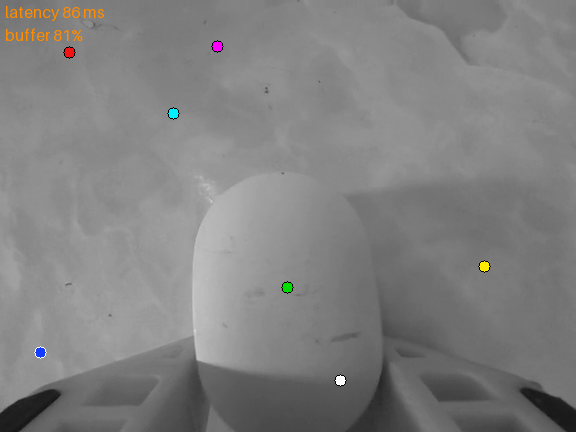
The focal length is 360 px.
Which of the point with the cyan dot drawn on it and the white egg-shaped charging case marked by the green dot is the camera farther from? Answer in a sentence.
In terms of distance to the camera, between the point with the cyan dot drawn on it and the white egg-shaped charging case marked by the green dot the larger belongs to the point with the cyan dot drawn on it.

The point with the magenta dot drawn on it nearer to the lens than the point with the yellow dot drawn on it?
No.

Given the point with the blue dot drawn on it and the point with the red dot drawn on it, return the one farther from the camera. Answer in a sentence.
In terms of distance to the camera, between the point with the blue dot drawn on it and the point with the red dot drawn on it the larger belongs to the point with the red dot drawn on it.

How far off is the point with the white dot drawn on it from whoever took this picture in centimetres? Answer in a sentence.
From the viewpoint of this photo, the point with the white dot drawn on it is 7.2 centimetres away.

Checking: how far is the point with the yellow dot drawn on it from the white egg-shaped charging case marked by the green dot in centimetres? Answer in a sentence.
Measured in 3D, the distance from the point with the yellow dot drawn on it to the white egg-shaped charging case marked by the green dot is 6.1 centimetres.

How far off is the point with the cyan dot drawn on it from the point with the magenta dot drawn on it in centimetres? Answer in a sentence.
The vector from the point with the magenta dot drawn on it to the point with the cyan dot drawn on it has a length of 2.9 centimetres.

